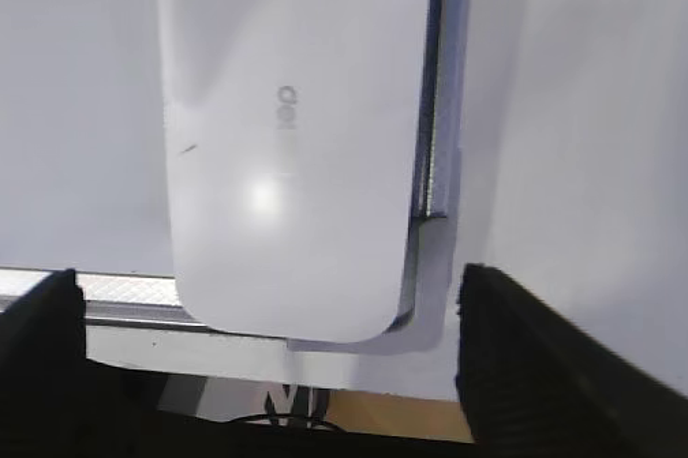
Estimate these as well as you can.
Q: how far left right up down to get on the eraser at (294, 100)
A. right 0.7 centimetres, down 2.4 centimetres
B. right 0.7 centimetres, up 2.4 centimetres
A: B
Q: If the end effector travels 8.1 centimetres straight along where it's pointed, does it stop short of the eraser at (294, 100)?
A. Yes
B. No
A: B
